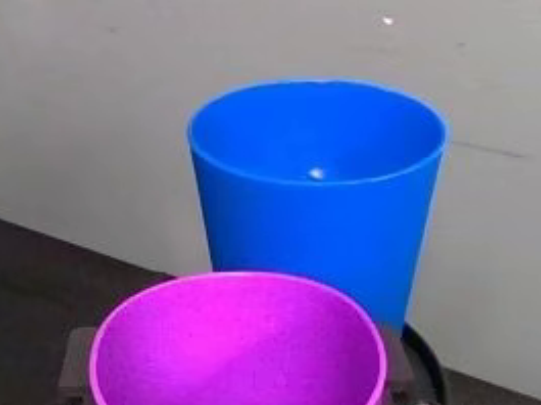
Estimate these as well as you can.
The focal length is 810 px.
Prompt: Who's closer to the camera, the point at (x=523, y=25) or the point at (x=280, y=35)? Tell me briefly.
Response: Going with the point at (x=523, y=25).

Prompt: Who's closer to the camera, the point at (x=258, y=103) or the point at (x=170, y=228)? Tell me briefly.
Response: Going with the point at (x=258, y=103).

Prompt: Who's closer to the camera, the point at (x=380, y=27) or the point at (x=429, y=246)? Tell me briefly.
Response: Going with the point at (x=380, y=27).

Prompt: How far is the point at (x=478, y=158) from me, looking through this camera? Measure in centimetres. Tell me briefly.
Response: It's about 61.3 centimetres away.

